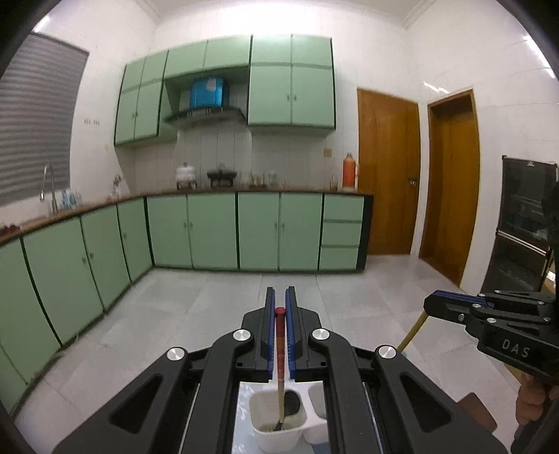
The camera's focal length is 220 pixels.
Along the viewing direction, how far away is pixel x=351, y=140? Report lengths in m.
2.13
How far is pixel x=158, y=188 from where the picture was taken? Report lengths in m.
2.25
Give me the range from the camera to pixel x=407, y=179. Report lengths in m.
2.24
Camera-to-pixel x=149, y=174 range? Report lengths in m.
2.20
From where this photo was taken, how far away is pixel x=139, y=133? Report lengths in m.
1.66
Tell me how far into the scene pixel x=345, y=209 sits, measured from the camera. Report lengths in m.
1.79
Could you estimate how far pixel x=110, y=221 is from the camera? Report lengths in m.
1.26
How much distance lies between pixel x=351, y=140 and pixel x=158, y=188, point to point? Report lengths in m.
2.33
